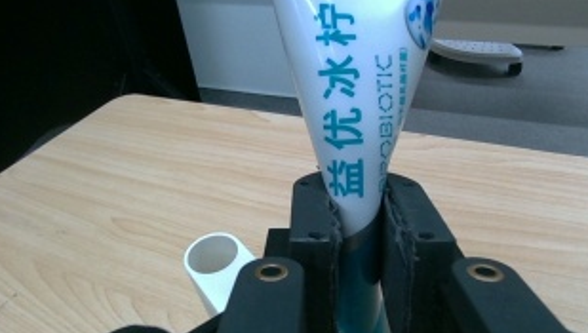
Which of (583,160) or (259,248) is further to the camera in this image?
(583,160)

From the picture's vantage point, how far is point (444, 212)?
29.4 cm

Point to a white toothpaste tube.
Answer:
(356, 67)

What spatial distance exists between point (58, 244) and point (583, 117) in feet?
5.319

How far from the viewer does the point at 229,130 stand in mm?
426

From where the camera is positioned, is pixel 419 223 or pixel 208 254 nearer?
pixel 419 223

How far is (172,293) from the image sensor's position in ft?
0.881

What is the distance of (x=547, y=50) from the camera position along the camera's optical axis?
1.838m

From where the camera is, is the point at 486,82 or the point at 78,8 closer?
the point at 78,8

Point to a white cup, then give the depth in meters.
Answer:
(217, 267), 0.165 meters

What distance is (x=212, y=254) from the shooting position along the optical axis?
6.51 inches

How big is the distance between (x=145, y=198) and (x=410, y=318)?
314 mm

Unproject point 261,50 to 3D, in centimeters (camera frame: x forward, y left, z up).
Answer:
(155.5, 11.6, 42.8)

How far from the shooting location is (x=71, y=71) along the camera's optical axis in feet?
4.625

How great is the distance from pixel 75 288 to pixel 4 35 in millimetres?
1245

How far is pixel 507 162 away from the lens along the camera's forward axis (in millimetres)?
331

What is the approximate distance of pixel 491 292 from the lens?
6.3 cm

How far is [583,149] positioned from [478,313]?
1489mm

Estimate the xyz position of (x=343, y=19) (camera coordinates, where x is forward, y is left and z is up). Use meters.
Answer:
(0.077, -0.009, 0.027)
